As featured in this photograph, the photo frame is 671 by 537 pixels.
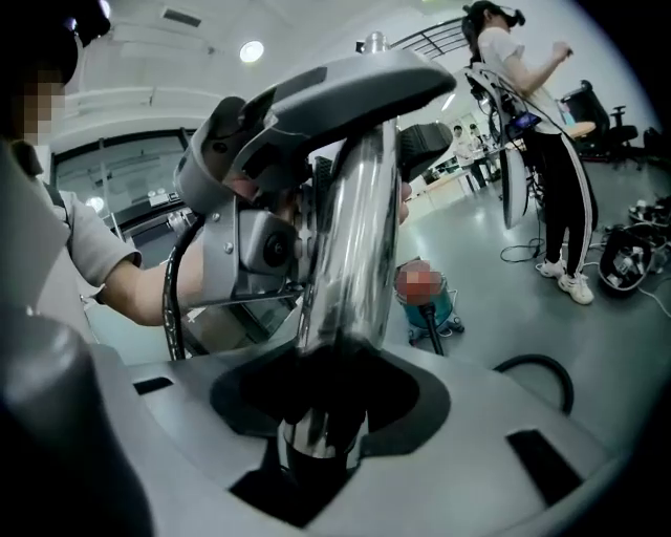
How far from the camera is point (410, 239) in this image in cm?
257.2

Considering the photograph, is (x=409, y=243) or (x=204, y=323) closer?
(x=204, y=323)

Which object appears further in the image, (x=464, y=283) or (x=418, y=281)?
(x=464, y=283)

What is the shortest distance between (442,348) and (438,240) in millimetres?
1610

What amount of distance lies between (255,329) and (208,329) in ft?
2.310

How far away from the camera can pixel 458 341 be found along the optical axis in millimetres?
746

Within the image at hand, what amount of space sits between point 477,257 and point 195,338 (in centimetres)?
327.2

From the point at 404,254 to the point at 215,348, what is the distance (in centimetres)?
295.8

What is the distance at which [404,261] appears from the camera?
2.040 metres

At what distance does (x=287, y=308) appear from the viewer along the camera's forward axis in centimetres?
280.4

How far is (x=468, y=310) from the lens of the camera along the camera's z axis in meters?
0.860

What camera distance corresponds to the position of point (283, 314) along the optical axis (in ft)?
8.837

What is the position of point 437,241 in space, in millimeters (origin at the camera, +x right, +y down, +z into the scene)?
(1428, -283, 1910)

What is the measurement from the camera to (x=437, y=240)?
193.7 cm

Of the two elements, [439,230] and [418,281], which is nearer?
[418,281]

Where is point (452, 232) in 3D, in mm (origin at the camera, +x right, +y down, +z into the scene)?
(1653, -418, 1859)

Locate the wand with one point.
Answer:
(351, 242)

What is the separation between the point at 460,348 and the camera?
700 mm
